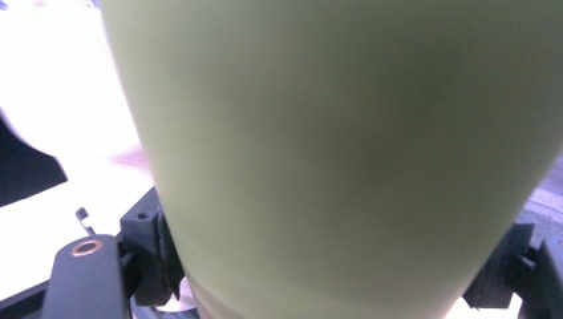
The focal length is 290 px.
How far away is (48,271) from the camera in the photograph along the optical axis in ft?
0.912

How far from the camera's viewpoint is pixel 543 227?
0.211ft

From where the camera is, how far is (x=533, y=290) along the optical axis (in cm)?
6.4

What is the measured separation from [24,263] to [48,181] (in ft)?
0.475

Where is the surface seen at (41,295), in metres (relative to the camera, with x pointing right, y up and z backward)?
(-0.216, -0.122, -0.259)

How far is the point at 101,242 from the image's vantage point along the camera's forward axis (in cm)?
6.5

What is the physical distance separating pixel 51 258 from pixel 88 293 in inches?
12.52

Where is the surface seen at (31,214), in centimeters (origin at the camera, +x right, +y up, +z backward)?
(-29.6, -6.4, -33.9)

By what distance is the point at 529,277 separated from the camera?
64 millimetres

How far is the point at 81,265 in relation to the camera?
0.190 feet

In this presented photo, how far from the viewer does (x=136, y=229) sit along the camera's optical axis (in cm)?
6.6

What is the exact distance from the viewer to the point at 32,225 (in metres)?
0.325

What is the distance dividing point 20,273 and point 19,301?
0.034 metres

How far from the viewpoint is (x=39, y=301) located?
0.838 feet

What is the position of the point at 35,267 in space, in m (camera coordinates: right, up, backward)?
(-0.241, -0.105, -0.281)
